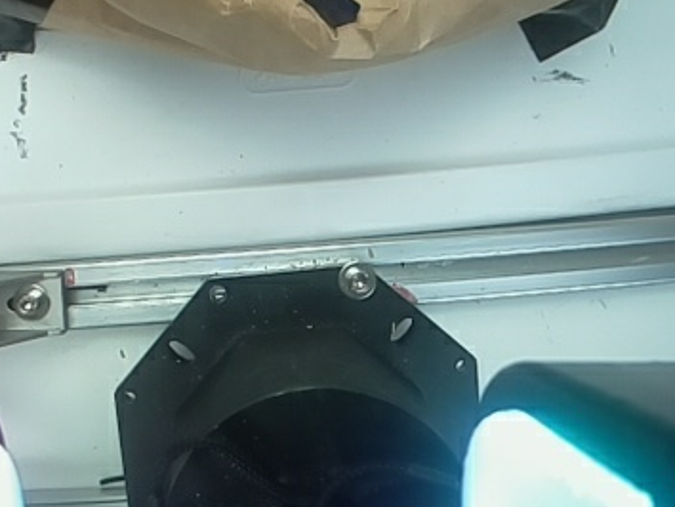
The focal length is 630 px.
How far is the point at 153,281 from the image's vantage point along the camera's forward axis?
267mm

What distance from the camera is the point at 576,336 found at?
0.298 m

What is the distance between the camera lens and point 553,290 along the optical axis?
0.964 ft

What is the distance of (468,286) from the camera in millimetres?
286

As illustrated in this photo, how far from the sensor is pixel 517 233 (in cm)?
28.8
